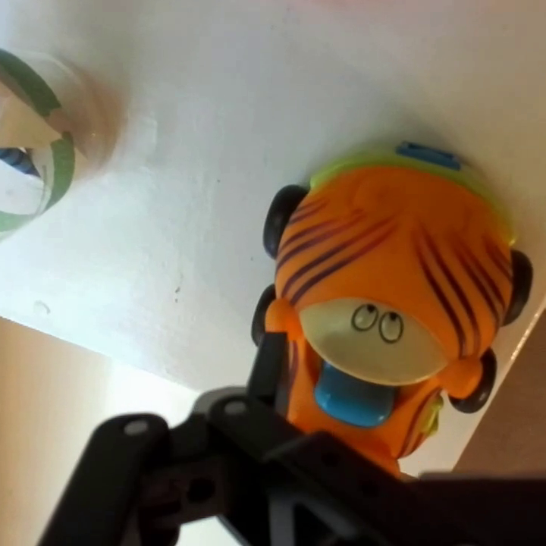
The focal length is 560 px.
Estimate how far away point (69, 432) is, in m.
0.63
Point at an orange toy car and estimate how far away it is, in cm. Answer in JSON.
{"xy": [398, 290], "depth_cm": 16.7}
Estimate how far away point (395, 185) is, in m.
0.17
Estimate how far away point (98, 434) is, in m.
0.11
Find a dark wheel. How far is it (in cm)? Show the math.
Pixel: (290, 196)
Edge pixels: (264, 247), (295, 186)
Apparent span = sqrt((295 - 264)**2 + (247 - 186)**2) = 68 px
Actual span ~ 2.5 cm
Depth = focal length * actual span / apparent span = 560 * 2.5 / 68 = 20.6 cm
